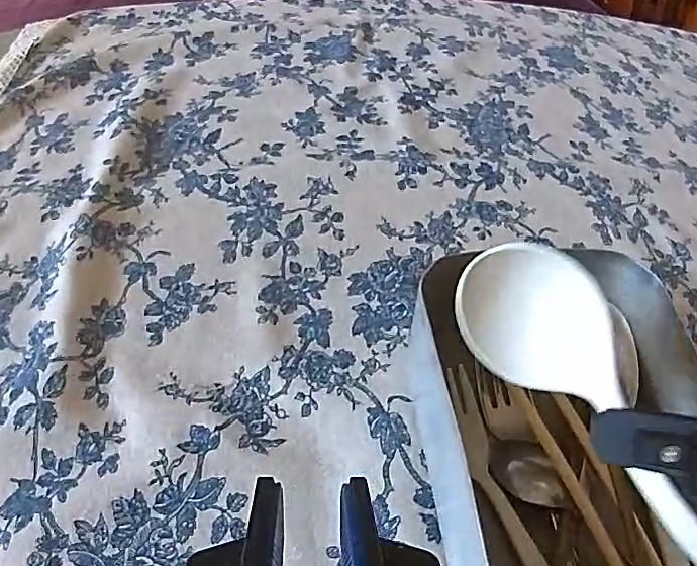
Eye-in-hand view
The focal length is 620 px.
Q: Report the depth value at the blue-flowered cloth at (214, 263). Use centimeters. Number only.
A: 33.9
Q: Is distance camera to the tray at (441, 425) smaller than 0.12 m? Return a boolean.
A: False
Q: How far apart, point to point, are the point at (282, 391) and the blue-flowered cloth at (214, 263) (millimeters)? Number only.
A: 94
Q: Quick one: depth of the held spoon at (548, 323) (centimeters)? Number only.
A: 25.0
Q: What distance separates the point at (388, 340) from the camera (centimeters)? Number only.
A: 30.8
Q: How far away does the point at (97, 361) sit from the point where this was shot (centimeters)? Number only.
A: 28.7
